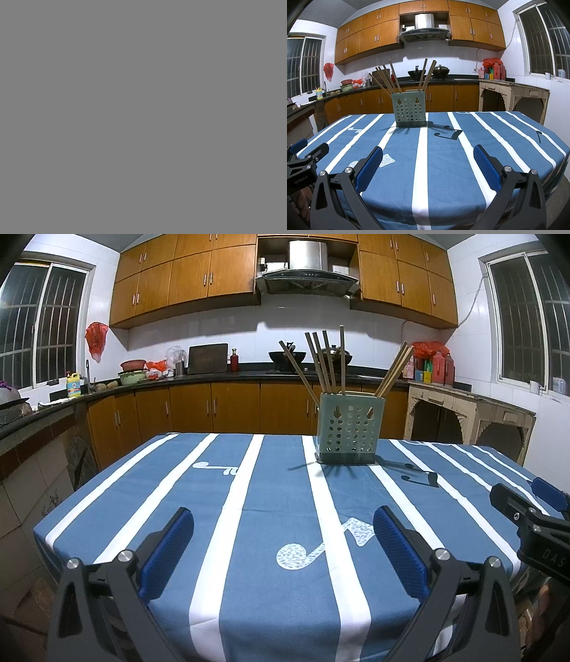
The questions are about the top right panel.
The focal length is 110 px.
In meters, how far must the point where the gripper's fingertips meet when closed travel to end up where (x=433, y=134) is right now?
0.259

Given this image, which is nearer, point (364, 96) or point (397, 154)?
point (397, 154)

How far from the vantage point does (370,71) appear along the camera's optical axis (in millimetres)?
2032

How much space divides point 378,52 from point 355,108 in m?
1.232

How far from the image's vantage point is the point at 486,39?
4.687 ft

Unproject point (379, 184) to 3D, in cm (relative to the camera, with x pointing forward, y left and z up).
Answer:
(18.1, 10.3, -14.7)

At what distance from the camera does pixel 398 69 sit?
6.648 ft

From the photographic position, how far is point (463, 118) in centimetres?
51.5

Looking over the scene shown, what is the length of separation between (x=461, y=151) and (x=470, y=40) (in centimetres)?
193.7

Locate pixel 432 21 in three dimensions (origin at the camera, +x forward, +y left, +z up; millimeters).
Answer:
(1423, -71, 1666)

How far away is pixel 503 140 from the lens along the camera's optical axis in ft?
1.000

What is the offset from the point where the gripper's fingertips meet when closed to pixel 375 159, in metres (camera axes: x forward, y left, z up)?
(-0.036, 0.053, -0.008)

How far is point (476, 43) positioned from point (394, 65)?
1.666m

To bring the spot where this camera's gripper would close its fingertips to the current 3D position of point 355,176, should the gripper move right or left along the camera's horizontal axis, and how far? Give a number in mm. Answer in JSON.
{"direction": "left", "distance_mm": 56}

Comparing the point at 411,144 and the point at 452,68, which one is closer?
the point at 411,144

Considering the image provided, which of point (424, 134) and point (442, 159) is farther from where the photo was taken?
point (424, 134)

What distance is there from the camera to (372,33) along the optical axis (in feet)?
4.695

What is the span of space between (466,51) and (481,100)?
112.5 centimetres

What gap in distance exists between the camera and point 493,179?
63 mm

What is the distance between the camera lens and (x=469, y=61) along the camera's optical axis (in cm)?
192.8

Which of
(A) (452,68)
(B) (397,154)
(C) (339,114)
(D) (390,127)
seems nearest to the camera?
(B) (397,154)

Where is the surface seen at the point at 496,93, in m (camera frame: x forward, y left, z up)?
(1.549, -1.137, 0.364)

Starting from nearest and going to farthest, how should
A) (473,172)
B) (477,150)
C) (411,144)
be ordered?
(477,150), (473,172), (411,144)

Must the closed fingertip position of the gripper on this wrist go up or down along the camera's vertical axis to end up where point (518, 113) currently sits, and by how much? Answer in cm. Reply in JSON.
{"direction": "up", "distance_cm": 4.7}

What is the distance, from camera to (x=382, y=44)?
1.519 m

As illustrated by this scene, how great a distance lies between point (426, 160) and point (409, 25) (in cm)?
246.7

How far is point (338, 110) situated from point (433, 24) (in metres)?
2.233
